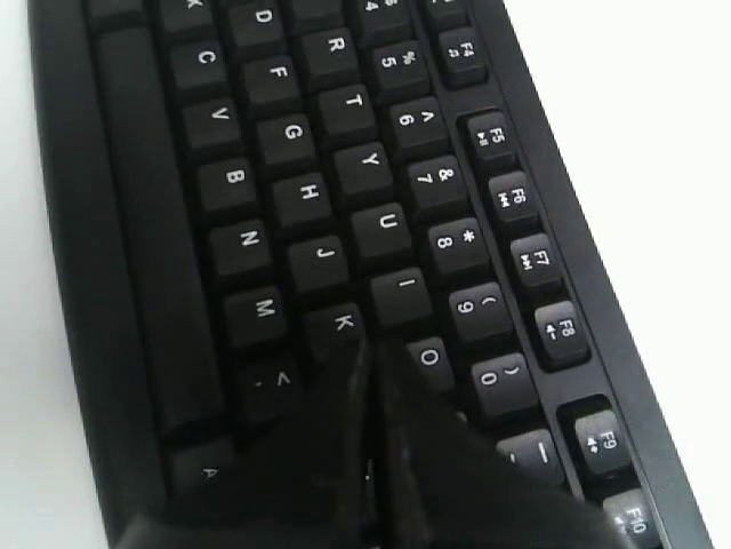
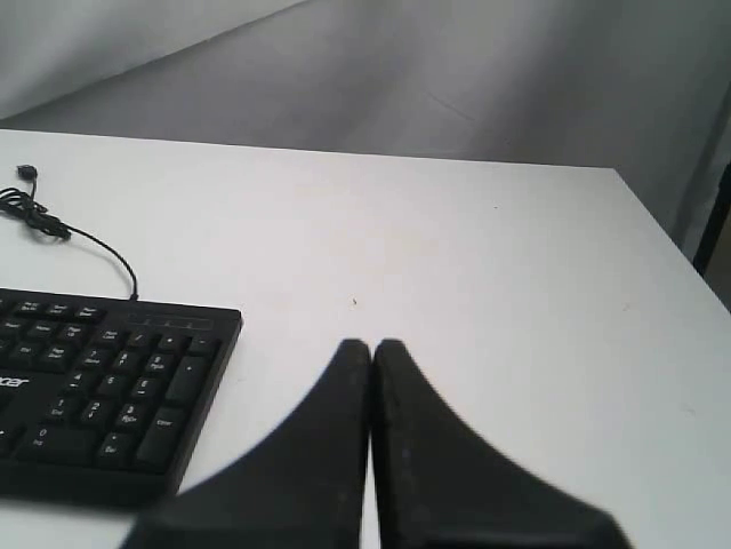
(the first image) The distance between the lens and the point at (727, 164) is 0.186 meters.
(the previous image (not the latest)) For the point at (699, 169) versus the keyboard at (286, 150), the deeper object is the point at (699, 169).
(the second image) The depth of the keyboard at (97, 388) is 0.317 meters.
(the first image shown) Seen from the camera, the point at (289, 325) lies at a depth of 0.146 meters.
